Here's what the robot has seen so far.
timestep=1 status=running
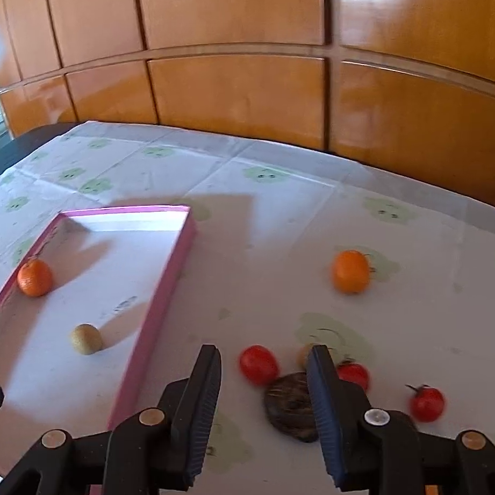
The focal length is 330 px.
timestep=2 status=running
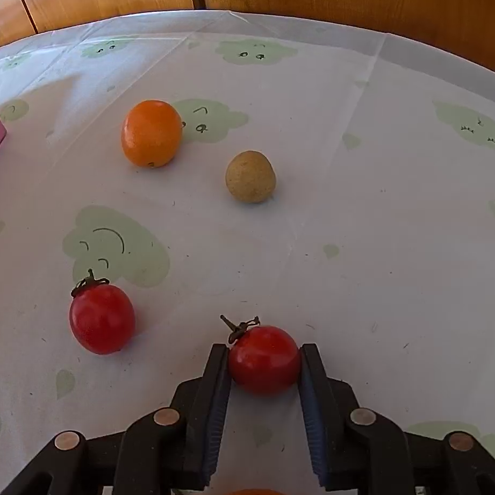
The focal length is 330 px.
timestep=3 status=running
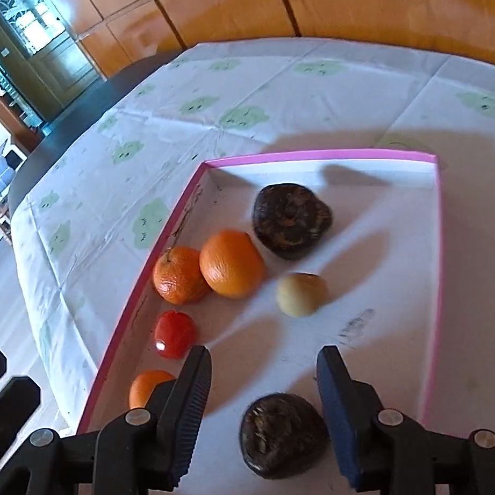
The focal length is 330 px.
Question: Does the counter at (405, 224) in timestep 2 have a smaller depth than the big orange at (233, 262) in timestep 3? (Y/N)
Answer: Y

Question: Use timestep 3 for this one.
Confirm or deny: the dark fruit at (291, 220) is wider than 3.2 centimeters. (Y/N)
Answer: Y

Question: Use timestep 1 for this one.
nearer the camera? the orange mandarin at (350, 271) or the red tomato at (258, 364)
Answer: The red tomato

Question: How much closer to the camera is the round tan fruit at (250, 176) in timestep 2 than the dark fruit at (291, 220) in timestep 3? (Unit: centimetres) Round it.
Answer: 6 centimeters

